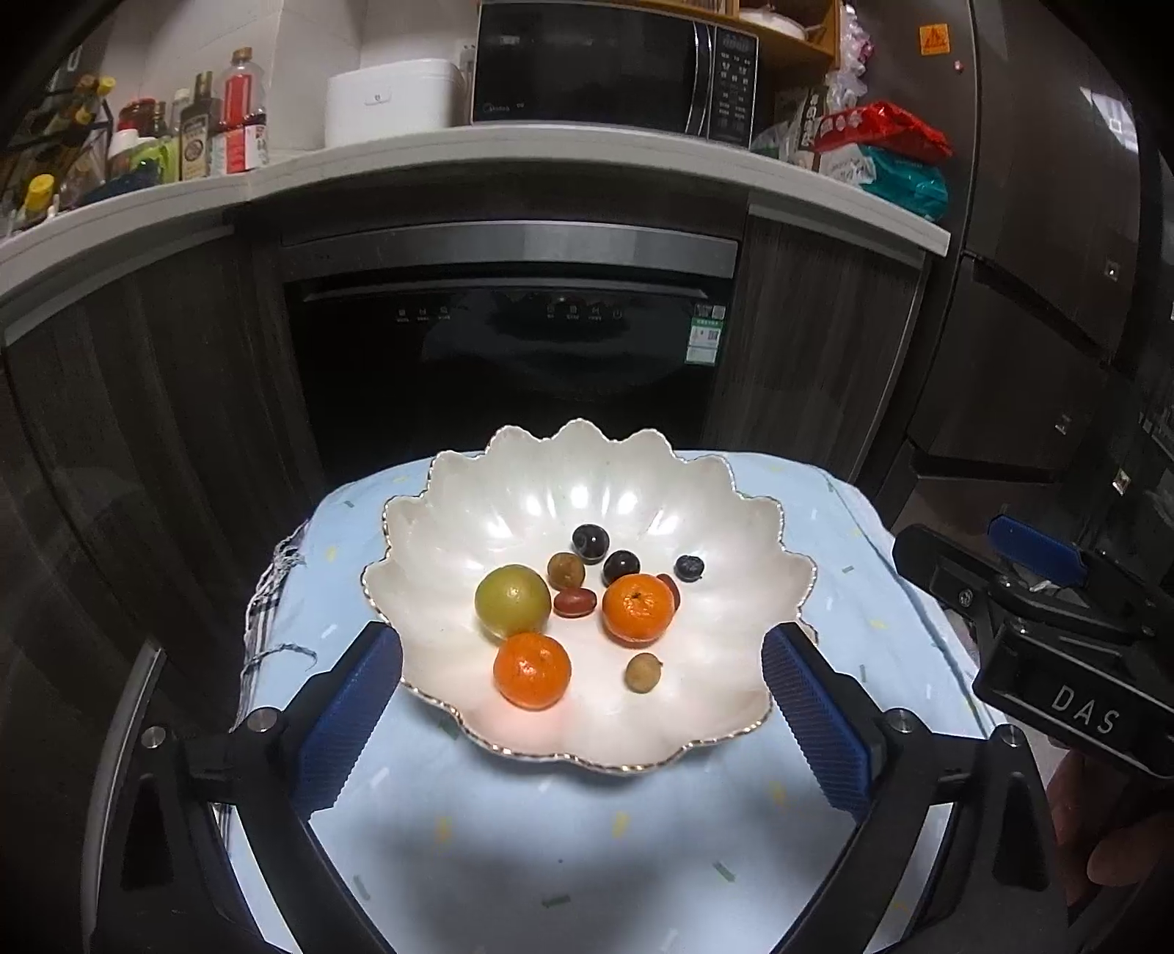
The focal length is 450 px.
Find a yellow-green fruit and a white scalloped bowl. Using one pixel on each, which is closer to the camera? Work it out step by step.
Yellow-green fruit: pixel (511, 601), depth ~ 25.7 cm
White scalloped bowl: pixel (503, 505), depth ~ 35.1 cm
Comparison: 25.7 < 35.1
Answer: yellow-green fruit
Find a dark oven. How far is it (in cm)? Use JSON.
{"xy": [430, 336], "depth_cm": 51.7}
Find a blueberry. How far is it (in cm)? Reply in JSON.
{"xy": [588, 541], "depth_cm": 32.9}
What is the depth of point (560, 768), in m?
0.22
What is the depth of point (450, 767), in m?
0.21
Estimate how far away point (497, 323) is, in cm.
51.6
